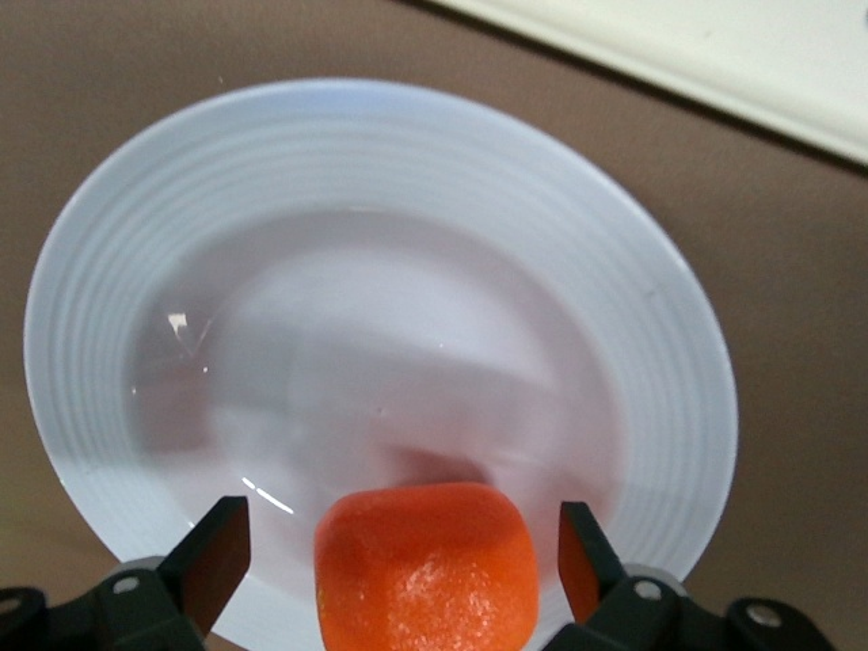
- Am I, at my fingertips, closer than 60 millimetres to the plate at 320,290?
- Nope.
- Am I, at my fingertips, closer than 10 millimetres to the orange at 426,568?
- Nope.
